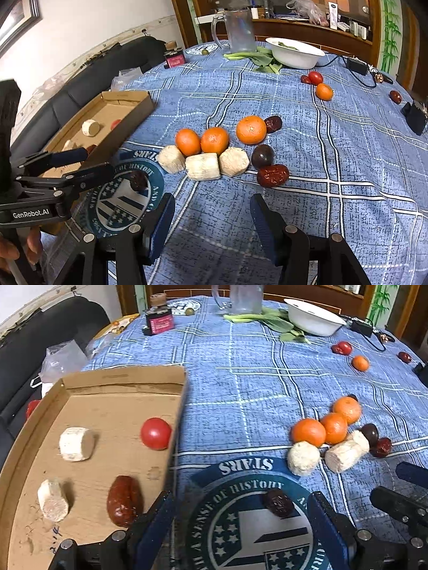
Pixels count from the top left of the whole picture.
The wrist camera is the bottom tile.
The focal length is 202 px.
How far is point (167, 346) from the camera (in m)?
0.30
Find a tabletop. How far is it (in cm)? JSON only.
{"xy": [242, 382], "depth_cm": 23.6}
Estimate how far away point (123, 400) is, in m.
0.22
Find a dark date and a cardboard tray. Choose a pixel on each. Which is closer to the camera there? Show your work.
Dark date: at (278, 502), depth ≈ 14.9 cm
Cardboard tray: at (121, 375), depth ≈ 21.0 cm
Depths: 14.9 < 21.0
Closer: dark date
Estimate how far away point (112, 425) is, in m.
0.19
